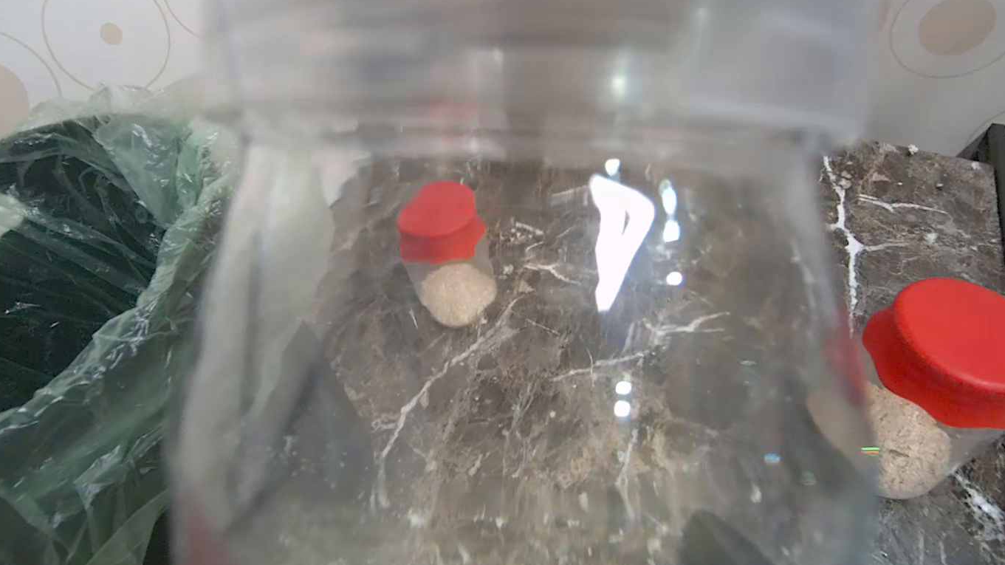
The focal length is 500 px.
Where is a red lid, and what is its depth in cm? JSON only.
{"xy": [961, 354], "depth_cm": 24.2}
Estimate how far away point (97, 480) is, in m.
0.158
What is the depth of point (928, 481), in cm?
28.9
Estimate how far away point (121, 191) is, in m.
0.283
